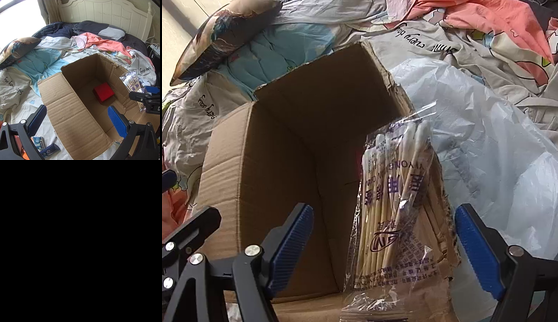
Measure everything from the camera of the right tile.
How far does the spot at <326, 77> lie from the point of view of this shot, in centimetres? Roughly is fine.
26 cm
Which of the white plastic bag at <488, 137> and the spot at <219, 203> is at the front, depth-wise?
the spot at <219, 203>
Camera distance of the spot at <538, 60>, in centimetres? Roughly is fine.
22 cm
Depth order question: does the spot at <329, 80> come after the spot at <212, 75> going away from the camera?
no
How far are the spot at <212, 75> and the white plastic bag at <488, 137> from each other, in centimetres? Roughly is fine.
71 cm
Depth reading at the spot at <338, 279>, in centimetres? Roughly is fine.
27 cm
